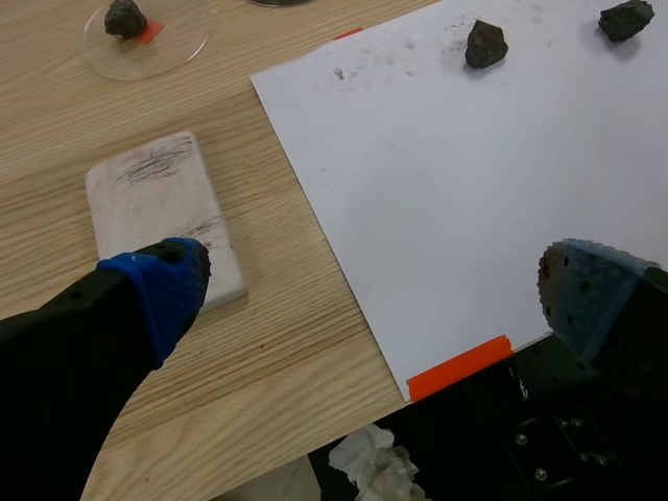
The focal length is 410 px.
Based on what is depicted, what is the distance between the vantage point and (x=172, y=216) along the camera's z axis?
8.17 inches

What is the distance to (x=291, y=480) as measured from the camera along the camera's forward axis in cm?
17.2

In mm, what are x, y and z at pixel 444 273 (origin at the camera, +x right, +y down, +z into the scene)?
(52, 8, 201)

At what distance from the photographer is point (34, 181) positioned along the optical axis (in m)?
0.24

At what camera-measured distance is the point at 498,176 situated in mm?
220

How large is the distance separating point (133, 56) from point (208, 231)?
0.523 ft

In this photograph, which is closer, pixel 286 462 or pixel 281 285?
pixel 286 462

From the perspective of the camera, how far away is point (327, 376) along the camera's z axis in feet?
0.61

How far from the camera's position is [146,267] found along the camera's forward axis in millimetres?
88

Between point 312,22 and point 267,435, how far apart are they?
256mm

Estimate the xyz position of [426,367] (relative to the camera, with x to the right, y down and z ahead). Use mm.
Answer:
(40, 50, 185)

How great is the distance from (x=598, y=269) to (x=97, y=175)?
0.768ft

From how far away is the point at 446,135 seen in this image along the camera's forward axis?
0.762ft

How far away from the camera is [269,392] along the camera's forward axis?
18.5cm

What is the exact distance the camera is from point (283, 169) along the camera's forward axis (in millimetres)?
230

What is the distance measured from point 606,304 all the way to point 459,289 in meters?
0.11

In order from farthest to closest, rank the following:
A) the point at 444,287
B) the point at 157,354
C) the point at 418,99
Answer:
the point at 418,99 > the point at 444,287 > the point at 157,354

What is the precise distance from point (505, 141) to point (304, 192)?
0.12 metres

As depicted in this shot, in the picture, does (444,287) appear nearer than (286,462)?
No

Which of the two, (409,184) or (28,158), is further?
(28,158)

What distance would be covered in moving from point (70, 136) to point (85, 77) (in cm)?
4.8

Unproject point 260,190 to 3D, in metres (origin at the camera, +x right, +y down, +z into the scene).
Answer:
(-0.043, -0.037, 0.226)

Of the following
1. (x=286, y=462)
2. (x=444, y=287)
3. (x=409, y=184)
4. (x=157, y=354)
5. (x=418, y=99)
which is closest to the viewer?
(x=157, y=354)
